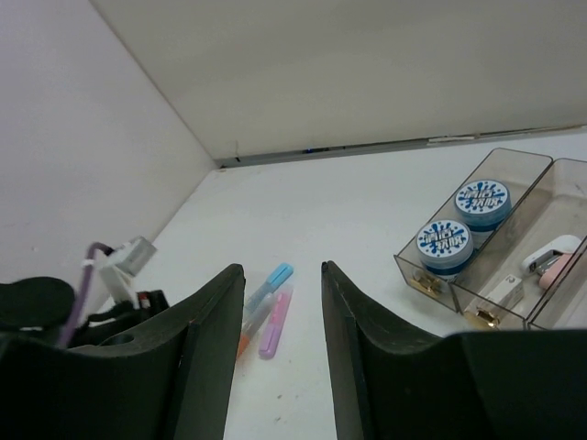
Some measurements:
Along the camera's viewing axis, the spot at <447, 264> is 41.0 cm out.
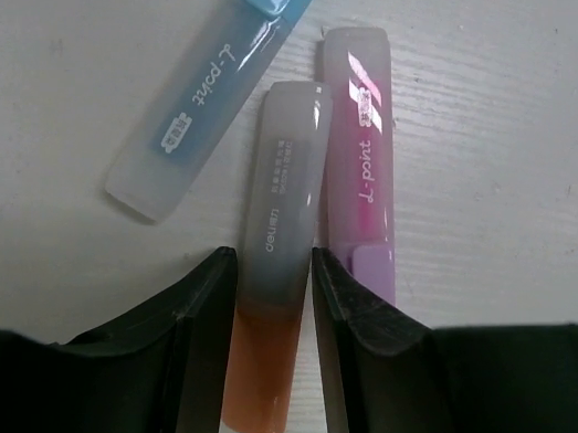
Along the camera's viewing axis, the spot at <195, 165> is 13.9 cm out.
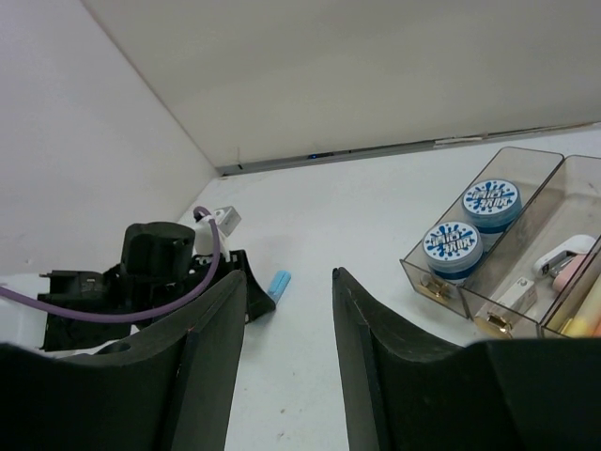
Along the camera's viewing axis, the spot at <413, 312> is 45.8 cm out.
